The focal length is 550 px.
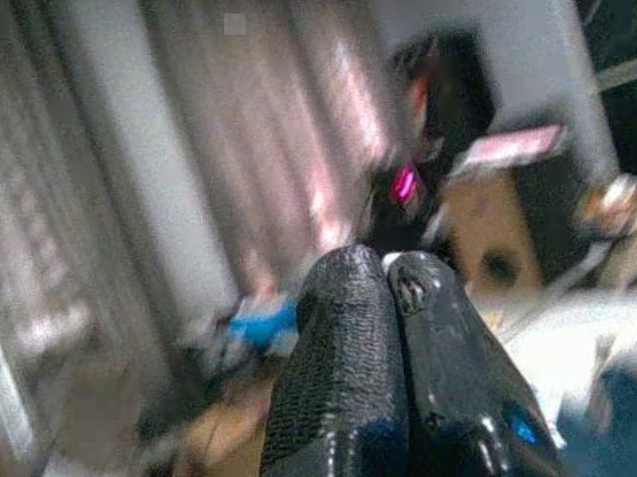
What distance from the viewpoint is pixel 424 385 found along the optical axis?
0.064 meters

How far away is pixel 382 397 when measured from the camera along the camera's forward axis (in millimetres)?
61

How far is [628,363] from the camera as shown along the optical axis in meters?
0.592

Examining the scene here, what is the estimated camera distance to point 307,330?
0.236 feet

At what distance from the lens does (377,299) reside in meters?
0.075

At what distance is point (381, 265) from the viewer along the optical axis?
0.086 meters

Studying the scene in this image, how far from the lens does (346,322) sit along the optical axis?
0.228 feet

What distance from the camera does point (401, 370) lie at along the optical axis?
6.7 cm

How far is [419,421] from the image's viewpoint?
0.063 m

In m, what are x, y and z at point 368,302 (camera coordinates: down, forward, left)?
(0.009, 0.074, -0.007)
